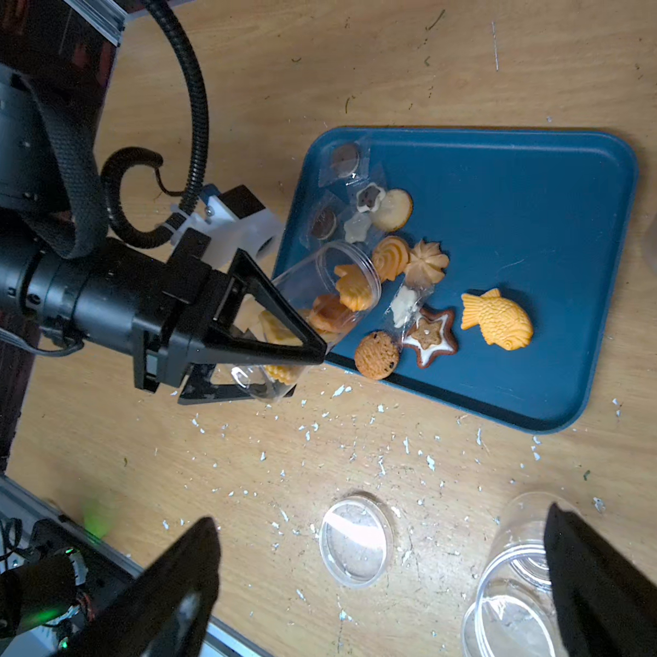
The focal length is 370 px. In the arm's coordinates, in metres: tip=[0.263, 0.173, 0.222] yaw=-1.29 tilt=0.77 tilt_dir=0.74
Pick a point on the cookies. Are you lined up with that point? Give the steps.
Cookies: at (497, 318)
Spot straight below the gripper: (489, 452)
Offset right in the picture ≈ 0.014 m
Offset up in the picture ≈ 0.095 m
Picture right, in the arm's axes = (cos(yaw), sin(yaw)) = (cos(-1.29), sin(-1.29)) = (0.277, -0.961)
Picture up, in the arm's axes = (-sin(yaw), cos(yaw)) = (0.961, 0.277)
Move = offset right × picture right + offset up × picture up = 0.014 × (0.277, -0.961) + 0.095 × (0.961, 0.277) = (0.095, 0.013) m
New position = tip + move = (0.263, 0.173) + (0.095, 0.013) = (0.358, 0.186) m
Length of the move = √(0.095² + 0.013²) = 0.096 m
Lined up (within 0.02 m)? 0.096 ≥ 0.02, so no
